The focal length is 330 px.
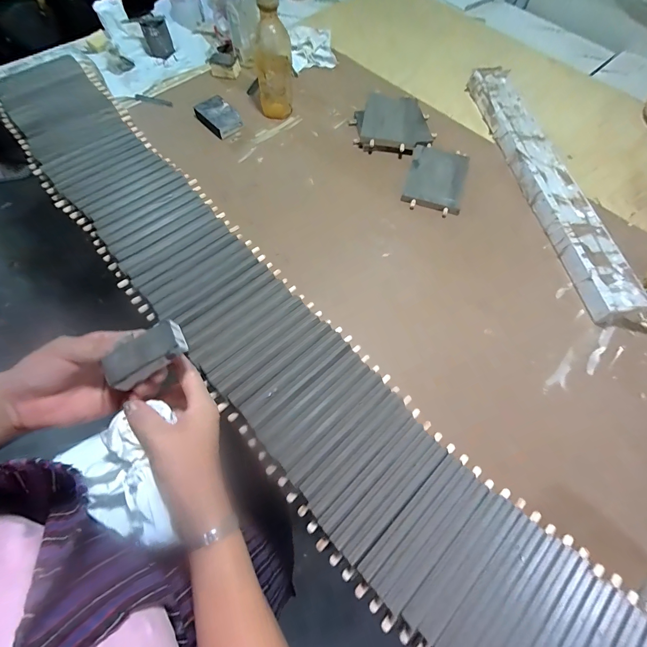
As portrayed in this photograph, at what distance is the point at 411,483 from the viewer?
364 millimetres

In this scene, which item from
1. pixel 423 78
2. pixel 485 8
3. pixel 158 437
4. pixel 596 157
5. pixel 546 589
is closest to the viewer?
pixel 158 437

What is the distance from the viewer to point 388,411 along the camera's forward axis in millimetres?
393

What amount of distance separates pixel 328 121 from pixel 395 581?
33.19 inches

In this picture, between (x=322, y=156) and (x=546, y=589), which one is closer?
(x=546, y=589)

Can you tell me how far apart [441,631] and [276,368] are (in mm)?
302

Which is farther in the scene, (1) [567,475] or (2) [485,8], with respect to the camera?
(2) [485,8]

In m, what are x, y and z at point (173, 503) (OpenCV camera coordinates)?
(-0.119, 0.143, 0.265)

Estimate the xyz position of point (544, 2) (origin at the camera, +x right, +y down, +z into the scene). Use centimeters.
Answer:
(67.5, -98.0, 101.9)

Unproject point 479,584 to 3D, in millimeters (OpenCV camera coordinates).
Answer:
(152, 253, 324)

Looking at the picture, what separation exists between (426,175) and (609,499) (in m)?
0.615

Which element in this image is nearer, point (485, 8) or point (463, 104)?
point (463, 104)

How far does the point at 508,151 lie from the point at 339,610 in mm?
1489

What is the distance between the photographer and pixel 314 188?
0.676 meters

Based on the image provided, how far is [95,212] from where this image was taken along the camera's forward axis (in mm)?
505

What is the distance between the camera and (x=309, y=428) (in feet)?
1.260

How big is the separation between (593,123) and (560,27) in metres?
0.492

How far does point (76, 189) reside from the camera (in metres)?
0.528

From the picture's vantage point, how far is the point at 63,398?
0.300 meters

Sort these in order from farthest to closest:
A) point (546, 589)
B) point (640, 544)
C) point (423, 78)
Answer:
1. point (423, 78)
2. point (640, 544)
3. point (546, 589)

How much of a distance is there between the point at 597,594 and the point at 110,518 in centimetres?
47.0

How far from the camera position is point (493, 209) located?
653 mm

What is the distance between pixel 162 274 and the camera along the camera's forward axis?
468mm
